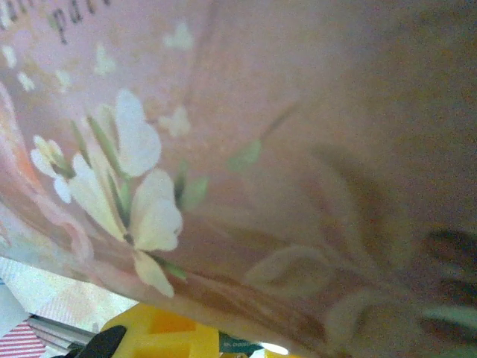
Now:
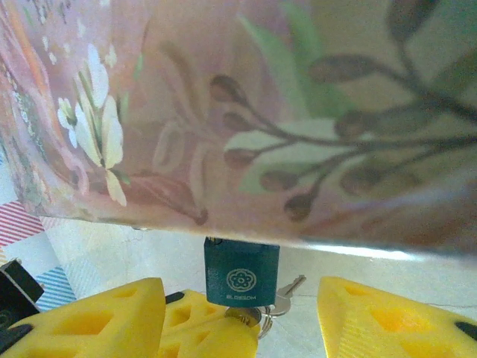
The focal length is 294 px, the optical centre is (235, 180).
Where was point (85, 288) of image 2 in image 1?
[17, 274]
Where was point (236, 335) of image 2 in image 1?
out of view
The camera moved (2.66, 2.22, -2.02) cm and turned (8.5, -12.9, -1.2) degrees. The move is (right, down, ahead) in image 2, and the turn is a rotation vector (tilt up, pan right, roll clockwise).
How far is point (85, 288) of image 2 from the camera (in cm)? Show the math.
In image 1: (17, 274)
Lens distortion: small
With the camera's turn undone = (17, 274) rotated by (-8.5, 12.9, 1.2) degrees = (96, 305)
Disparity in y = 305 - 288 = 17 px
Pixels from centre = 305 - 180 = 125 px
Depth = (focal length · move down - pixels from centre · move ahead) / disparity = (294 · 2.22 - 125 · (-2.02)) / 17 = (652.68 - (-252.5)) / 17 = 905.18 / 17 = 53.2 cm
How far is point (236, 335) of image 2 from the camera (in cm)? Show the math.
In image 1: out of view, so can't triangulate
Depth by eye ≈ 10.4 cm
